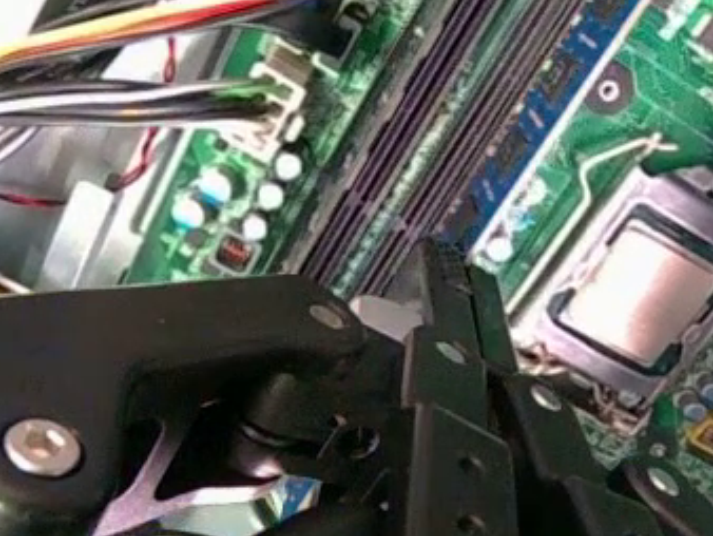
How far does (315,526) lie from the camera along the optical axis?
0.084 meters

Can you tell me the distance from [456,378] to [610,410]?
129 millimetres

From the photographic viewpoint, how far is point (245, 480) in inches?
4.33

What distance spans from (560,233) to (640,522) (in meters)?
0.121

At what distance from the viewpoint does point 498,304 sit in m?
0.156

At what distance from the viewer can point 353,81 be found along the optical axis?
0.649 feet

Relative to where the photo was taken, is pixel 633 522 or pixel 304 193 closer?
pixel 633 522

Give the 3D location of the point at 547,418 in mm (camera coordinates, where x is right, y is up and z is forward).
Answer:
(28, -22, 122)

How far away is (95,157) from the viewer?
226mm

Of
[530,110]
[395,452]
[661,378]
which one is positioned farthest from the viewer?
[661,378]

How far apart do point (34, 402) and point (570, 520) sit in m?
0.061

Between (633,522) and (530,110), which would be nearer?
(633,522)

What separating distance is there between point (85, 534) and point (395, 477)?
34mm

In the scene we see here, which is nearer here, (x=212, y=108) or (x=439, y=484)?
(x=439, y=484)

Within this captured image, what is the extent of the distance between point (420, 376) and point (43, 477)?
0.056 m

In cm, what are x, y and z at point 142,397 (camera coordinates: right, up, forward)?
(-2.4, -1.4, 9.3)

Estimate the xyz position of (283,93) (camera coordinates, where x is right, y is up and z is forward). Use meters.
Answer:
(-0.015, 0.036, 0.180)

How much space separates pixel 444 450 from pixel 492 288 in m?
0.073

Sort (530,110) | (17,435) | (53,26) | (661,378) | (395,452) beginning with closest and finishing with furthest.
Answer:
1. (17,435)
2. (395,452)
3. (53,26)
4. (530,110)
5. (661,378)

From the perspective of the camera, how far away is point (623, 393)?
8.95 inches

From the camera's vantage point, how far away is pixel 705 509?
11.6cm

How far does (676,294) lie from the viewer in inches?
8.33

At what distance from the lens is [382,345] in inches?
5.14
